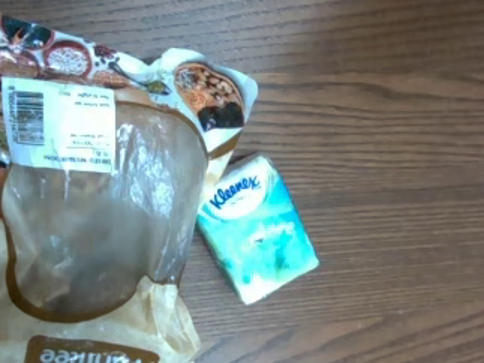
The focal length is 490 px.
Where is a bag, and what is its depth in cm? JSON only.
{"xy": [98, 134], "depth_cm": 22.1}
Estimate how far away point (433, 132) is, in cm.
31.9
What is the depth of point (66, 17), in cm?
25.4
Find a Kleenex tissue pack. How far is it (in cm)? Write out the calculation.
Location: (247, 219)
Endpoints: (224, 172), (283, 284)
Size in pixels = √((283 - 224)² + (284 - 172)²) = 127 px
Actual size ≈ 7.4 cm
Depth = focal length × actual size / size in pixels = 490 × 7.4 / 127 = 28.6 cm
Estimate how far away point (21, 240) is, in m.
0.245
